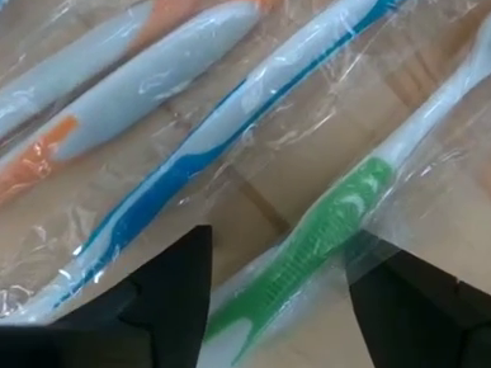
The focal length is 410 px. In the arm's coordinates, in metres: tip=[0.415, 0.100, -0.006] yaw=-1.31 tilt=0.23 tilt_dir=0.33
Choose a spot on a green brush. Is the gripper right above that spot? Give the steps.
Green brush: pixel (344, 217)
Where the gripper would land: (281, 243)
Offset right in the image ~ 0.012 m
Offset up in the image ~ 0.010 m
Image right, in the arm's axes = (cos(yaw), sin(yaw)) = (cos(-1.31), sin(-1.31)) = (0.258, -0.966)
Image up, in the arm's axes = (-sin(yaw), cos(yaw)) = (0.966, 0.258)
Move = offset right * image right + offset up * image up = 0.012 * (0.258, -0.966) + 0.010 * (0.966, 0.258) = (0.013, -0.009) m
New position = tip + move = (0.415, 0.100) + (0.013, -0.009) = (0.428, 0.091) m
Length of the move = sqrt(0.013**2 + (-0.009)**2) = 0.016 m
Lined up (within 0.02 m)? 0.016 < 0.02, so yes
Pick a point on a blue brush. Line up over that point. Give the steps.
Blue brush: pixel (254, 114)
Where the gripper would land: (281, 243)
Offset right in the image ~ -0.008 m
Offset up in the image ~ 0.033 m
Image right, in the arm's axes = (cos(yaw), sin(yaw)) = (cos(-1.31), sin(-1.31)) = (0.258, -0.966)
Image up, in the arm's axes = (-sin(yaw), cos(yaw)) = (0.966, 0.258)
Move = offset right * image right + offset up * image up = -0.008 * (0.258, -0.966) + 0.033 * (0.966, 0.258) = (0.030, 0.016) m
New position = tip + move = (0.415, 0.100) + (0.030, 0.016) = (0.445, 0.116) m
Length of the move = sqrt(0.030**2 + 0.016**2) = 0.034 m
Lined up before moving (within 0.02 m)? 0.034 >= 0.02, so no
